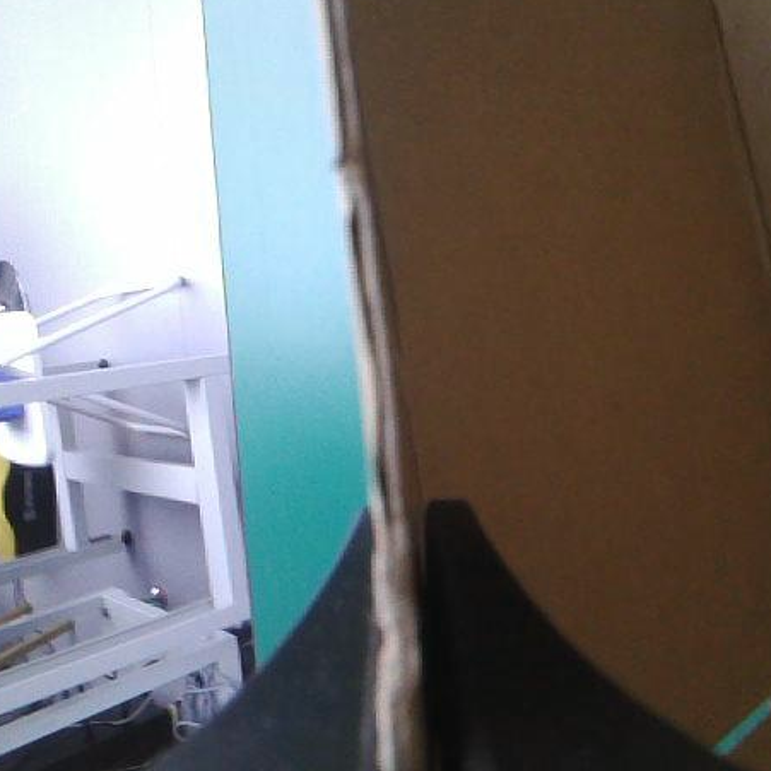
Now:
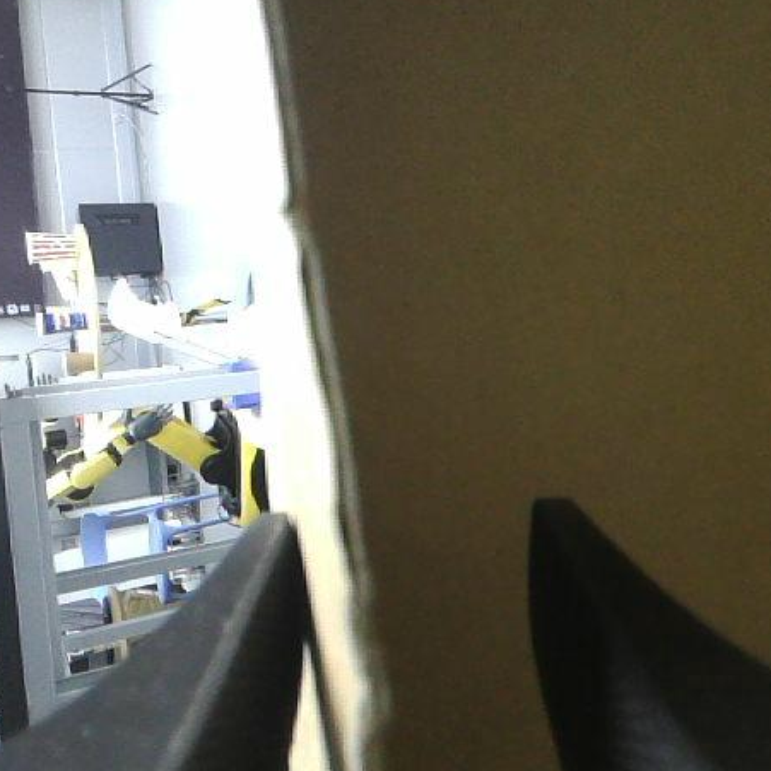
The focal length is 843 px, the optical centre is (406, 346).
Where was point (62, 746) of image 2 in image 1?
on the gripper
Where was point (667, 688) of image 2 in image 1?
on the gripper
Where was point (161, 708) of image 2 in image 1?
on the gripper
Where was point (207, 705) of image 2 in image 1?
on the gripper
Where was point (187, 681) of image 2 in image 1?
on the gripper
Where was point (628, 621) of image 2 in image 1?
on the gripper
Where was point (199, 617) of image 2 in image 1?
on the gripper
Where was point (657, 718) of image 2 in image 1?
on the gripper
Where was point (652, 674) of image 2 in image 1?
on the gripper
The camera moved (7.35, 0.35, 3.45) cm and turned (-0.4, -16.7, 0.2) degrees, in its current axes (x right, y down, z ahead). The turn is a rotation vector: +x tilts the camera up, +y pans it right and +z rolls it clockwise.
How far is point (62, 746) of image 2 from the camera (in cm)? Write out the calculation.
In image 1: it moves with the camera, so can't triangulate
Depth: about 6.6 cm
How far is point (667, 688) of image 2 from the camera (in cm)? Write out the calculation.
In image 1: it moves with the camera, so can't triangulate
Depth: about 7.2 cm
